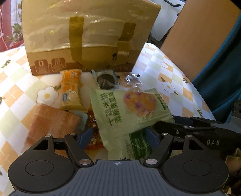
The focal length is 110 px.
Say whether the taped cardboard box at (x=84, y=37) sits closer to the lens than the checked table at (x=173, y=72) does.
Yes.
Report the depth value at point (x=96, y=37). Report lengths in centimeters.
Approximately 18.5 centimeters.
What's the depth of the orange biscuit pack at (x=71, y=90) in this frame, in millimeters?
Approximately 185 millimeters.
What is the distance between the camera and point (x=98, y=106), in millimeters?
Approximately 144 millimeters.
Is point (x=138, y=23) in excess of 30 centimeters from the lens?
No.
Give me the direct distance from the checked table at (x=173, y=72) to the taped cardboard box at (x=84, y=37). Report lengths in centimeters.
Approximately 33.7 centimeters.
